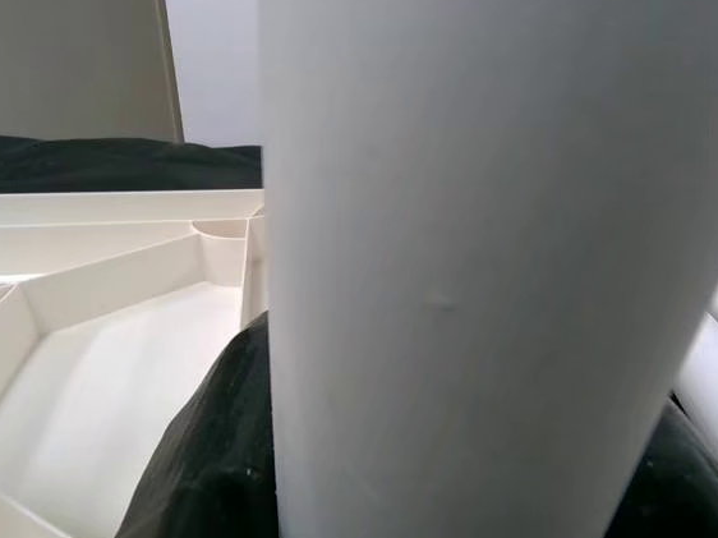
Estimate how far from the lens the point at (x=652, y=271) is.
Approximately 5.0 centimetres.

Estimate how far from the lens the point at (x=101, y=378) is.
Approximately 26.7 centimetres.

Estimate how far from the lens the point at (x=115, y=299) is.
Approximately 31.3 centimetres.

